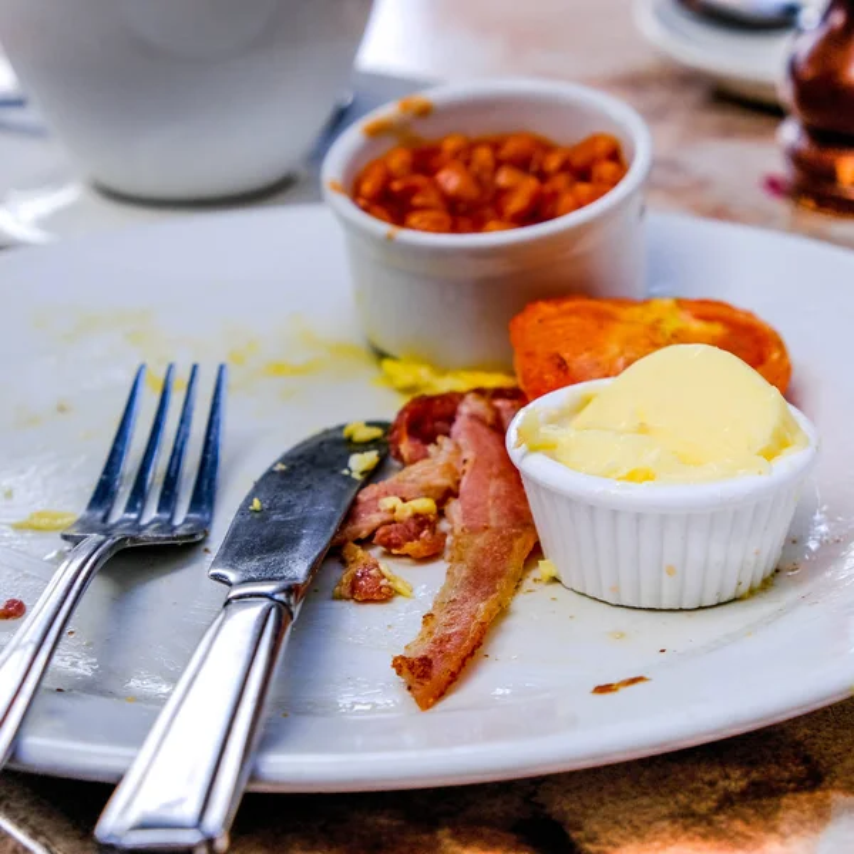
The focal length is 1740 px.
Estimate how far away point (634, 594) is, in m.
0.405
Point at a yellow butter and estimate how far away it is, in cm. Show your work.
Pixel: (673, 422)
Edge pixels: (520, 436), (790, 413)
Span in the image = sqrt((790 - 520)^2 + (436 - 413)^2) = 271 px
True span: about 6.3 cm
Distance from the camera = focal length * true span / span in the image = 1740 * 6.3 / 271 = 40.5 cm
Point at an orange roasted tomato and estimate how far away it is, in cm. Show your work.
Pixel: (632, 336)
Edge pixels: (510, 339), (777, 336)
Span in the image = sqrt((777 - 510)^2 + (339 - 336)^2) = 267 px
True span: about 7.2 cm
Distance from the camera = focal length * true span / span in the image = 1740 * 7.2 / 267 = 46.9 cm
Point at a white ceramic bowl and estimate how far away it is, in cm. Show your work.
Pixel: (496, 265)
Edge pixels: (359, 308), (646, 131)
Span in the image = sqrt((646 - 359)^2 + (308 - 131)^2) = 337 px
True span: about 9.8 cm
Distance from the camera = focal length * true span / span in the image = 1740 * 9.8 / 337 = 50.6 cm
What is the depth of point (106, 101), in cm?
60.0
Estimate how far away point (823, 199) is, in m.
0.644
